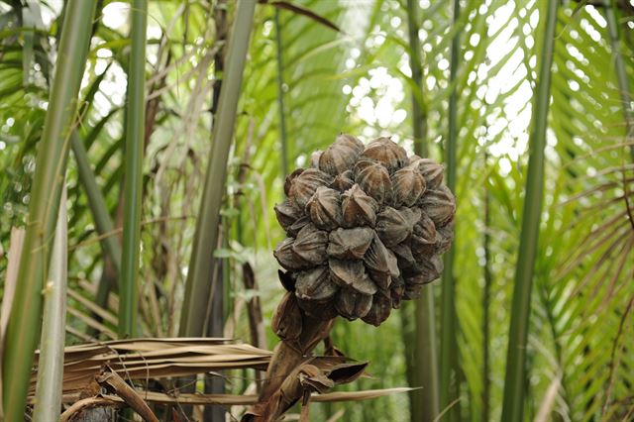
For the brown seed pod located at (362, 230), the width is 0.9 ft.
The estimated depth of the brown seed pod located at (362, 230) from the camera is 5.3 ft.
The 3D distance between the dry palm leaf located at (242, 399) and the individual seed pod located at (385, 154) comes to 1.8 ft.
Seen from the camera, of the dry palm leaf located at (242, 399) and the individual seed pod located at (385, 154) the further one is the dry palm leaf.
